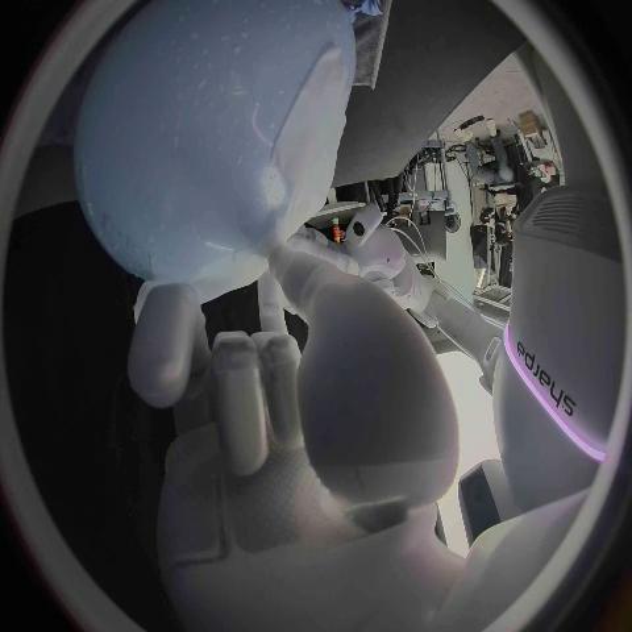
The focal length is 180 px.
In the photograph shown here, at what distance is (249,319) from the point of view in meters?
1.29

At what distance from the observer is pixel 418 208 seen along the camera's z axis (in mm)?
1116

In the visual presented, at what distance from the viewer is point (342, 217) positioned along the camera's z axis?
1.74 metres
